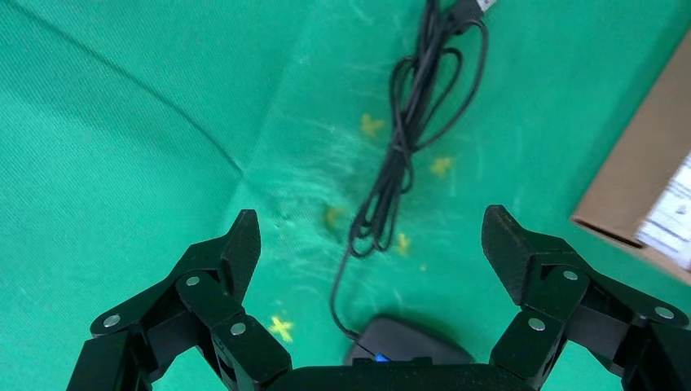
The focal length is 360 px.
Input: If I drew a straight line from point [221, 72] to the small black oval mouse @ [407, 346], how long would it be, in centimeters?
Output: Straight-line distance, point [221, 72] to the small black oval mouse @ [407, 346]: 21.7 centimeters.
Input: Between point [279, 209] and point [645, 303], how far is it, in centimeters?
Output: Point [645, 303] and point [279, 209] sit about 17.3 centimeters from each other.
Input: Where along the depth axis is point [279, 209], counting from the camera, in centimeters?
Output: Point [279, 209] appears at a camera distance of 21.6 centimeters.
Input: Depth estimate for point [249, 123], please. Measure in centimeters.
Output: Point [249, 123] lies at roughly 19.6 centimeters from the camera.
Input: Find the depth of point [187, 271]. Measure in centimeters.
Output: Point [187, 271] appears at a camera distance of 10.4 centimeters.
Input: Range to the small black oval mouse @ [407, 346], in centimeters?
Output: As far as I can tell, the small black oval mouse @ [407, 346] is 25.7 centimeters from the camera.
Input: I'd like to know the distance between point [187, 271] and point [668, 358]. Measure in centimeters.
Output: distance from point [187, 271] to point [668, 358] is roughly 12.0 centimeters
